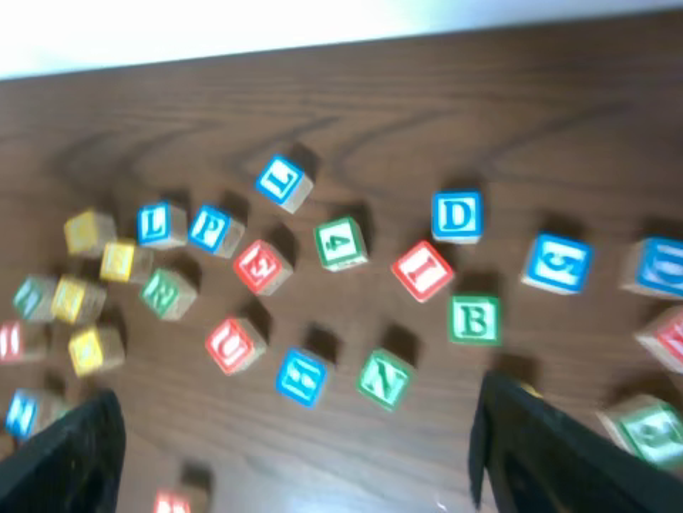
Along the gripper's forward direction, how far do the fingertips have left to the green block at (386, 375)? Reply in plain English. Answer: 0.176 m along the approach axis.
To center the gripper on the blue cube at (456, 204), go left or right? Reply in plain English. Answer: It's right for the blue cube at (456, 204).
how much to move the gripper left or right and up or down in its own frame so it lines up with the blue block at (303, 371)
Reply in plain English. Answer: The alignment correction needed for the blue block at (303, 371) in the gripper's frame is 0.009 m to the right and 0.140 m down.
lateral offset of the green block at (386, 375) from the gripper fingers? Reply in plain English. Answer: 0.064 m to the right or so.
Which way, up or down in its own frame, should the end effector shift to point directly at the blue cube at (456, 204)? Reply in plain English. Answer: To aim directly at the blue cube at (456, 204), the end effector must shift, in its own frame, down.
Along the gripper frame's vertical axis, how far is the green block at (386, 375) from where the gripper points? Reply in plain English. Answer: In gripper coordinates, the vertical correction needed to align with the green block at (386, 375) is 0.131 m down.
